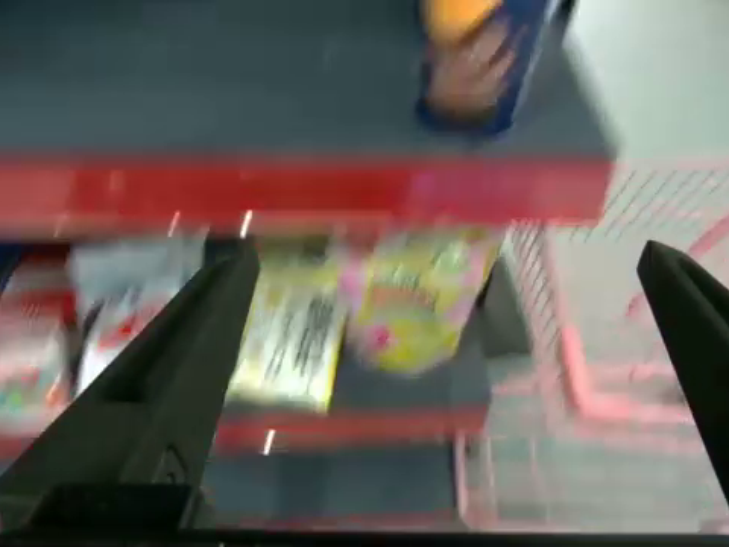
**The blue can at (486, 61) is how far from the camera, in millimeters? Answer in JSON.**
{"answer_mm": 253}

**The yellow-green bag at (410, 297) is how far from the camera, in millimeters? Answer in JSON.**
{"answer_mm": 577}

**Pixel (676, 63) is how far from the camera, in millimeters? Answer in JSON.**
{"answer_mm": 2070}

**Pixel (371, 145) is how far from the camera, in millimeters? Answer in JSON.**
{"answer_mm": 296}

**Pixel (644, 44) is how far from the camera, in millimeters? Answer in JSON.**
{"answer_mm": 2135}

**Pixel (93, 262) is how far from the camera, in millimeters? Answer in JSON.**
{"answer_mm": 710}

